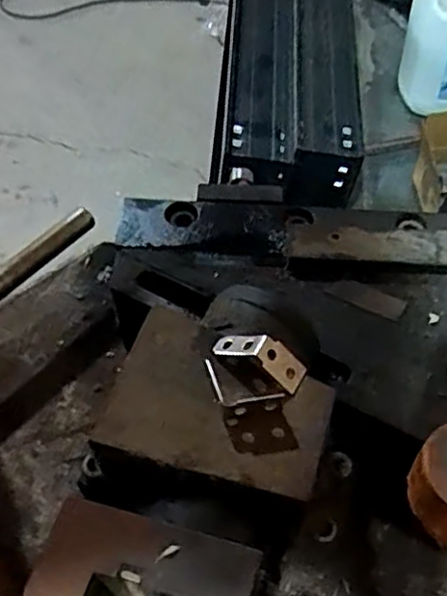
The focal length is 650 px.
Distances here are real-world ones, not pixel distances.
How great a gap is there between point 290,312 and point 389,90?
59.4cm

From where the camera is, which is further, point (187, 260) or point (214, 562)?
point (187, 260)

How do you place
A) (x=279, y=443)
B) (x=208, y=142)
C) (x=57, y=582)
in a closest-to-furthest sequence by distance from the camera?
(x=57, y=582), (x=279, y=443), (x=208, y=142)

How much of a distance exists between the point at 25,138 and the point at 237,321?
1.932 m

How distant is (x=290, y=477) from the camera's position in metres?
0.287

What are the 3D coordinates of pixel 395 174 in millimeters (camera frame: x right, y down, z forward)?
(198, -141, 756)

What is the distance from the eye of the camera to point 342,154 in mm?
650

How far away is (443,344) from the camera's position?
38.5 cm

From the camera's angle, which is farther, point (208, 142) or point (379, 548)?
point (208, 142)

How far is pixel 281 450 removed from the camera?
29.7cm

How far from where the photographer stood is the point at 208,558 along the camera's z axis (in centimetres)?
23.7

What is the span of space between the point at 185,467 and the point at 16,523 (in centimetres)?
13.9

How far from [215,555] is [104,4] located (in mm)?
2507

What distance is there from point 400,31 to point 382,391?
69.9cm

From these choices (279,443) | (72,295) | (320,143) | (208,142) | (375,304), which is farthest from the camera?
(208,142)

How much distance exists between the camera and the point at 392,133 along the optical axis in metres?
0.795

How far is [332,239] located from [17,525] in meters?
0.258

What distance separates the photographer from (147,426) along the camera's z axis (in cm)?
30.6

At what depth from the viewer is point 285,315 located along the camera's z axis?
14.11 inches

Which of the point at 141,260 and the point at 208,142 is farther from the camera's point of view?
the point at 208,142

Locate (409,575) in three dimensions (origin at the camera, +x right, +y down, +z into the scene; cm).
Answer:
(10.6, 15.8, 35.0)

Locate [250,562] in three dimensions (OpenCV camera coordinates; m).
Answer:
(0.010, 0.099, 0.236)

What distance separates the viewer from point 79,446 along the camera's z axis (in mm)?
401
